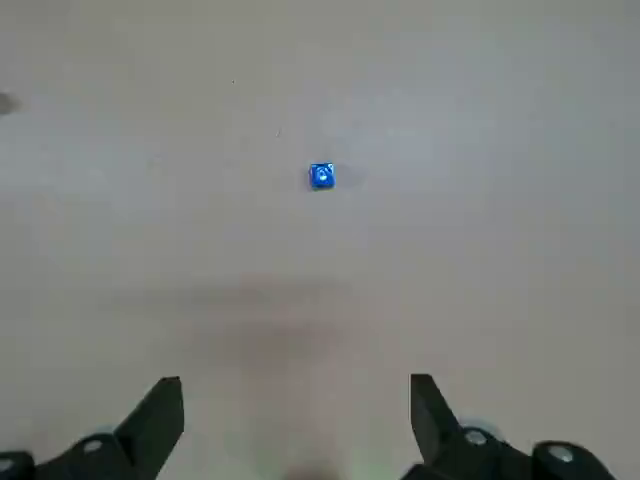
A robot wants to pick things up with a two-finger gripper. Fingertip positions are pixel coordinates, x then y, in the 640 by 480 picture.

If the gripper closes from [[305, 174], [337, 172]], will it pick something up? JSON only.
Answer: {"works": true}

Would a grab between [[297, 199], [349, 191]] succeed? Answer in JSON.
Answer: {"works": false, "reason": "misses"}

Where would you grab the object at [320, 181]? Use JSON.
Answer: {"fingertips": [[304, 178], [340, 172]]}

